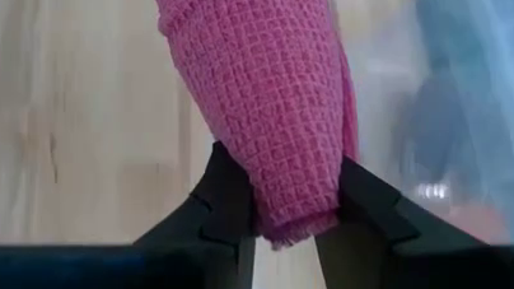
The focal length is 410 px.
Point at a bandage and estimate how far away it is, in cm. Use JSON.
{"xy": [246, 33], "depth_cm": 9.3}
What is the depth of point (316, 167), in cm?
8.2
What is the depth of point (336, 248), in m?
0.083
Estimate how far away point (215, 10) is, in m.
0.097
